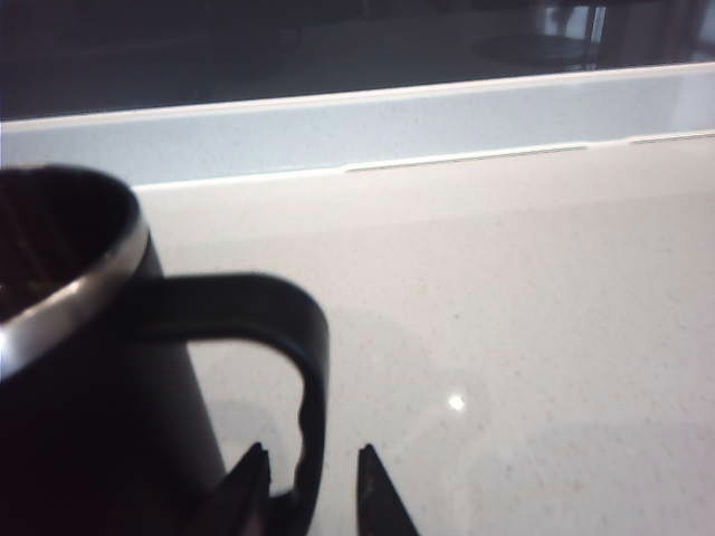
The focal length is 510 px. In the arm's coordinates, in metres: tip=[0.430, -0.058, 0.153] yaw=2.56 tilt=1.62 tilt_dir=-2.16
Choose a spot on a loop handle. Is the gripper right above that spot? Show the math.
Loop handle: at (307, 345)
Going straight down, the gripper lands at: (316, 464)
Offset right in the image ≈ 0.002 m
Offset up in the image ≈ -0.001 m
Image right, in the arm's axes = (cos(yaw), sin(yaw)) = (cos(2.56), sin(2.56)) = (-0.836, 0.549)
Image up, in the arm's axes = (-sin(yaw), cos(yaw)) = (-0.549, -0.836)
Move = offset right × image right + offset up × image up = 0.002 × (-0.836, 0.549) + (-0.001) × (-0.549, -0.836) = (-0.001, 0.002) m
Target = tip + move = (0.430, -0.058) + (-0.001, 0.002) = (0.429, -0.056) m
Distance to move = √((-0.001)² + 0.002²) = 0.002 m
Lined up (within 0.02 m)? 0.002 < 0.02, so yes
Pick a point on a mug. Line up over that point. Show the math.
Mug: at (77, 370)
Going straight down, the gripper lands at: (316, 464)
Offset right in the image ≈ -0.031 m
Offset up in the image ≈ -0.009 m, after correcting for the viewing angle (in raw pixels, the point is above the landing spot)
Image right, in the arm's axes = (cos(yaw), sin(yaw)) = (cos(2.56), sin(2.56)) = (-0.836, 0.549)
Image up, in the arm's axes = (-sin(yaw), cos(yaw)) = (-0.549, -0.836)
Move = offset right × image right + offset up × image up = -0.031 × (-0.836, 0.549) + (-0.009) × (-0.549, -0.836) = (0.031, -0.009) m
Target = tip + move = (0.430, -0.058) + (0.031, -0.009) = (0.461, -0.067) m
Distance to move = √(0.031² + (-0.009)²) = 0.032 m
Already lined up (within 0.02 m)? 0.032 ≥ 0.02, so no
